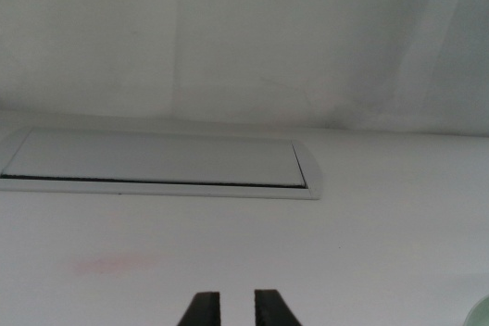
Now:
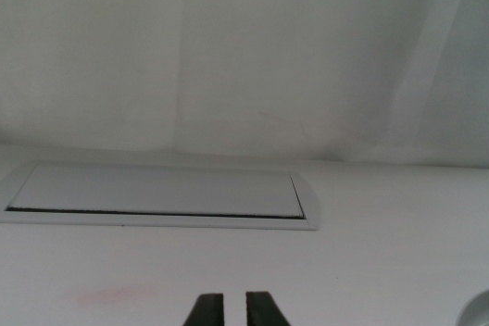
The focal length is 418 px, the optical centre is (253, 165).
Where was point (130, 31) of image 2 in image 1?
out of view
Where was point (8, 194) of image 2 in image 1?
[2, 160]
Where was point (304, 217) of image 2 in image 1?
[306, 186]
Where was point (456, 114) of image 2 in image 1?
[464, 81]
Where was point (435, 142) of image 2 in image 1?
[442, 110]
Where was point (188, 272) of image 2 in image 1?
[187, 242]
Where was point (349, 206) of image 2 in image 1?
[352, 175]
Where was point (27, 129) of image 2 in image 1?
[19, 94]
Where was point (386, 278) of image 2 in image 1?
[389, 248]
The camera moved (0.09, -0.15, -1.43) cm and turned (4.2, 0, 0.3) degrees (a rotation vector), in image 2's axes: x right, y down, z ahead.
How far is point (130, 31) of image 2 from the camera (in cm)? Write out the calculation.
Match in image 1: out of view, so can't triangulate
Depth ≈ 46.9 cm
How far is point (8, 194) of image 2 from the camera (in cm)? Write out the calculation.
Match in image 1: (2, 160)
Lens distortion: small
Corrected for the turn = (2, 160) rotated by (-4.2, 0, -0.3) degrees = (2, 192)
Shift in x = 2 - 8 = -6 px, too small to triangulate
Depth ≈ 43.2 cm
